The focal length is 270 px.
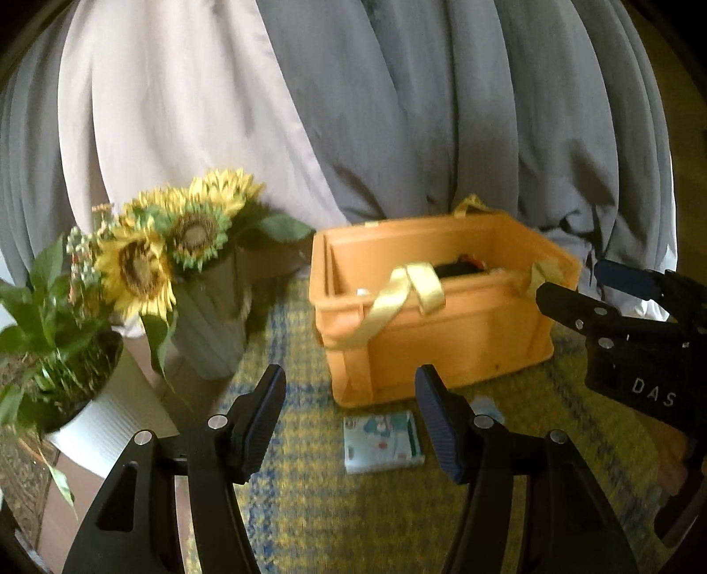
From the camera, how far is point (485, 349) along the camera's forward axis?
0.889ft

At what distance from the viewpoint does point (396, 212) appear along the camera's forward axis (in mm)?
400

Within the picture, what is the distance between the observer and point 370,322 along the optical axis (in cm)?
20.8

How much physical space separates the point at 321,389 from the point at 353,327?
0.438 feet

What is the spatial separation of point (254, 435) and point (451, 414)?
0.210ft

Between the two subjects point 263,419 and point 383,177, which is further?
point 383,177

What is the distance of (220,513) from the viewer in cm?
4.1

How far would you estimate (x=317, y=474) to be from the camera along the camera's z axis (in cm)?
21.8

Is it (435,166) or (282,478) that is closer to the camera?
(282,478)

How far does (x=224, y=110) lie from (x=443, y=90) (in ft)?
1.052

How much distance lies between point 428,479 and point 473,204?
1.150ft

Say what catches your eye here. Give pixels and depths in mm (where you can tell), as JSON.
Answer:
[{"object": "orange plastic bin", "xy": [446, 349], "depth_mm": 263}, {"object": "flat pale blue printed pack", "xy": [382, 442], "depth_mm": 216}, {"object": "green plant", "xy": [46, 322]}]

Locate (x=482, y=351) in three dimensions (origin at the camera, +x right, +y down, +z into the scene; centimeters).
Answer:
(14.7, 5.7, 27.2)

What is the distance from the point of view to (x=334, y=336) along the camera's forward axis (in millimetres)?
223

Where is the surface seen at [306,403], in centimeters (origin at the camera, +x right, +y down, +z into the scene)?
(-5.0, 11.9, 29.4)

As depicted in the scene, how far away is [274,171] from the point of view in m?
0.367

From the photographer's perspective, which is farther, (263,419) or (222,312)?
(222,312)

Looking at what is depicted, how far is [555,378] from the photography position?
0.259 metres
